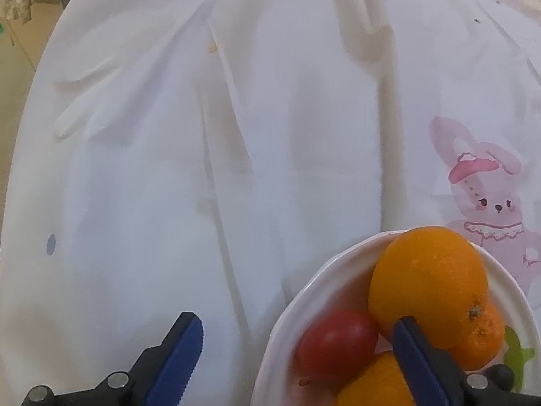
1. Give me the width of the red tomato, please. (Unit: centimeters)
3.5 cm
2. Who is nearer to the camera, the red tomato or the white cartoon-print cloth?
the red tomato
